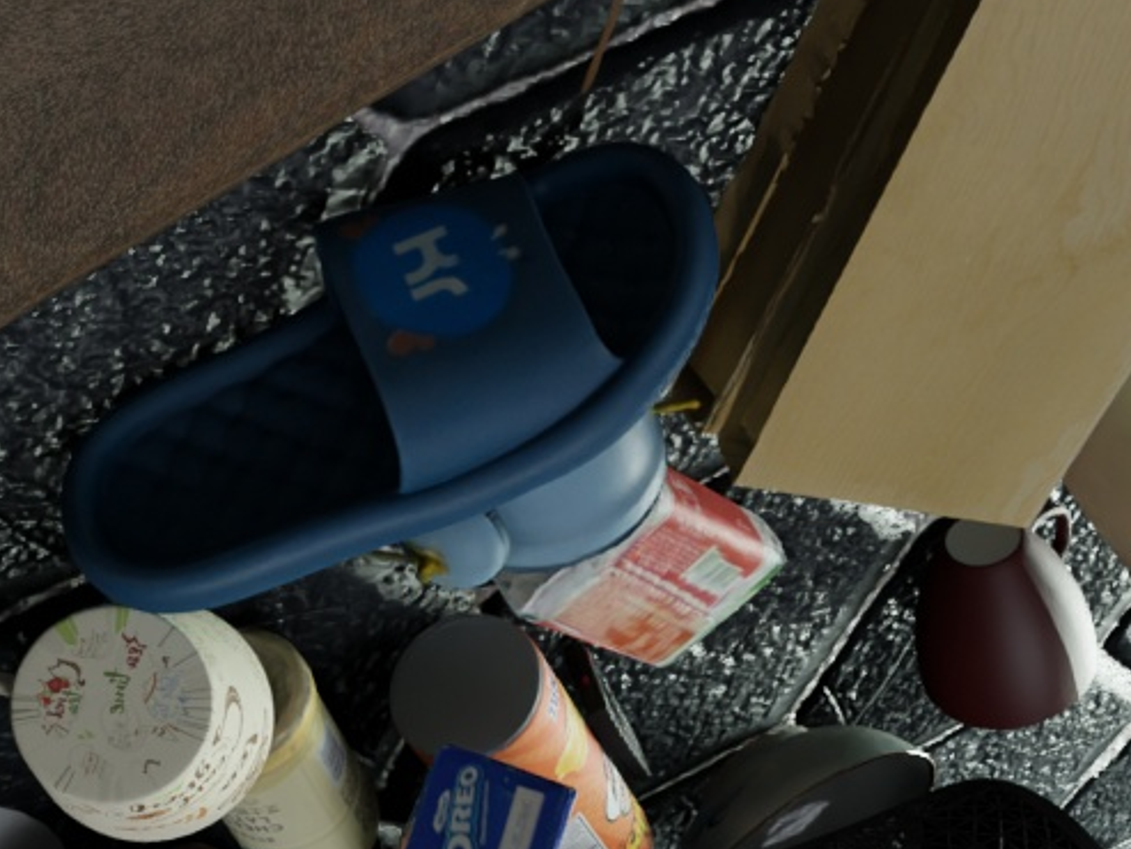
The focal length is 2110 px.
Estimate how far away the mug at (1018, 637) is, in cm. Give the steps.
Edges: (1004, 525), (1004, 730)
Physical size ≈ 9.9 cm
Size in pixels = 730 − 525 = 205 px
Depth = focal length × physical size ÷ size in pixels = 2110 × 9.9 ÷ 205 = 101.9 cm
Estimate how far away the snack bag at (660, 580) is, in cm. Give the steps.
Edges: (567, 637), (752, 511)
Physical size ≈ 8.9 cm
Size in pixels = √((752 − 567)² + (637 − 511)²) = 224 px
Depth = focal length × physical size ÷ size in pixels = 2110 × 8.9 ÷ 224 = 83.8 cm
